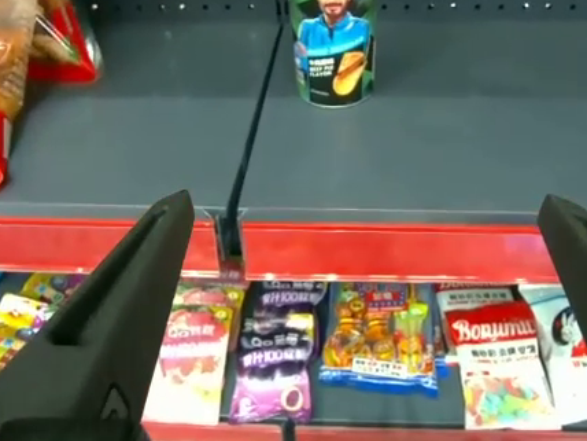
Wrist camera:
What depth does the camera see the surface at (469, 230) at in centimeters? Number only.

26.8

Please verify whether the lens is less than 70 cm from the surface at (553, 176).

yes

depth of the surface at (3, 215)
Measure in centimeters. Number only.

32.1

Tell me the distance from the viewpoint to the surface at (558, 239). Measure in centimeters. Number only.

11.1

The surface at (113, 368) closer than the surface at (178, 138)?

yes

I'm wondering how far the surface at (3, 215) is from the surface at (553, 176). Measure in centimeters. Number only.

37.4

I'd like to know the distance between the surface at (178, 138) and the surface at (113, 368). Measure in centimeters. Number only.

29.4

